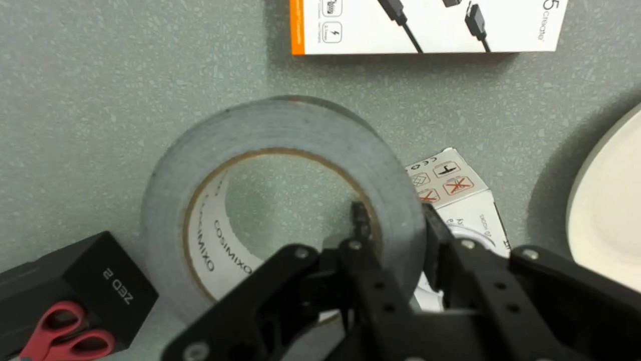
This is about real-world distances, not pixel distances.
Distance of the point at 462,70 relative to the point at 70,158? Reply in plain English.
Straight line: 38.0 cm.
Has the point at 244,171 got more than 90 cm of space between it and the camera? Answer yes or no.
no
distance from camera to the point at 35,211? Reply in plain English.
The depth is 39.1 cm.
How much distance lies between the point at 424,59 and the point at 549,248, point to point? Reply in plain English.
24.9 cm
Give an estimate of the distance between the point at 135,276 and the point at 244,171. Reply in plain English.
About 18.1 cm apart.
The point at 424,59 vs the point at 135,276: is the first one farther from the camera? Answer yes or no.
no
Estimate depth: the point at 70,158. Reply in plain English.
Maybe 36.4 cm.
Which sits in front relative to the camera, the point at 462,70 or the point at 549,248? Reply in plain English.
Looks like the point at 462,70.
